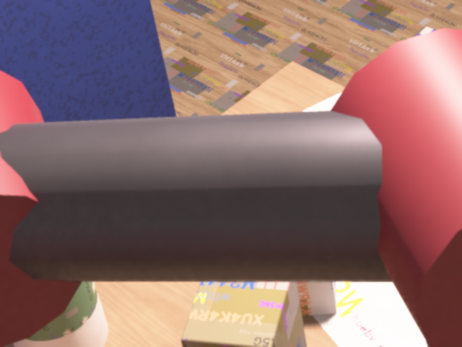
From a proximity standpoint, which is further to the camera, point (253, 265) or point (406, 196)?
point (253, 265)

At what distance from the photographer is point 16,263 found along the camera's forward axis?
705 mm

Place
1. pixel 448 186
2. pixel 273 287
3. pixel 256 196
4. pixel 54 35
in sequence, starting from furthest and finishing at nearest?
pixel 54 35 > pixel 273 287 > pixel 256 196 > pixel 448 186

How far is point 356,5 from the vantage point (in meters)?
2.672

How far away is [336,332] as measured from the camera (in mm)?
1077

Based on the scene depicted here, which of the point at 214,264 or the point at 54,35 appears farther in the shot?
the point at 54,35

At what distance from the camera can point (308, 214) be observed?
25.11 inches

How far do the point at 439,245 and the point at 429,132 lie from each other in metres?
0.058

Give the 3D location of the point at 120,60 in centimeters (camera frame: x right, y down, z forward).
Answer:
(-12.1, -12.3, 150.5)

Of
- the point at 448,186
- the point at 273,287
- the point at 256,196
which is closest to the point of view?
the point at 448,186

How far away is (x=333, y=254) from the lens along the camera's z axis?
2.108ft

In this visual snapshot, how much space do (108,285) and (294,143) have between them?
532mm

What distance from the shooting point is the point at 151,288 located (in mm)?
1142

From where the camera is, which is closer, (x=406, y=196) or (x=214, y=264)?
(x=406, y=196)

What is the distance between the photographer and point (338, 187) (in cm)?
63.2

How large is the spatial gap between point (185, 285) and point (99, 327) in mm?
87

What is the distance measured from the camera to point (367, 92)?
2.133 ft

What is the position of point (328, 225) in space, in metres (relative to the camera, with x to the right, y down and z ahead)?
(0.045, 0.024, 0.635)

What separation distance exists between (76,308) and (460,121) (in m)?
0.511

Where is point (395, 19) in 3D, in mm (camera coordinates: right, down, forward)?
(313, -293, 2621)

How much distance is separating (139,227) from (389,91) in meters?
0.137

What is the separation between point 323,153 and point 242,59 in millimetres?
1970

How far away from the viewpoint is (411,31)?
258.6 centimetres
